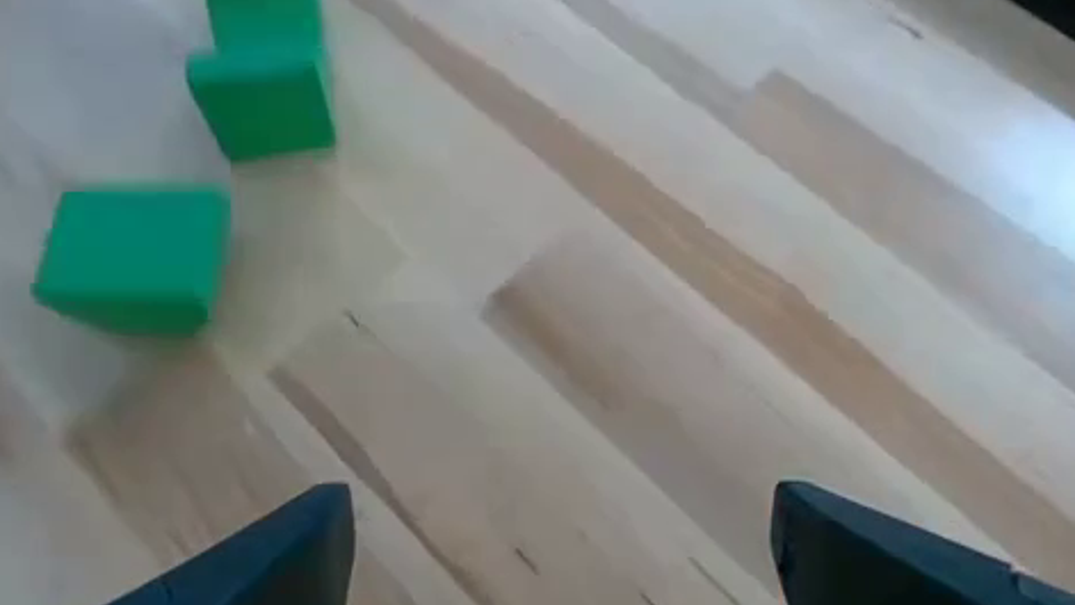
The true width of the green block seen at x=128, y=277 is 1.5 inches.
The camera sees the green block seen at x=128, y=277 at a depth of 6.3 inches.
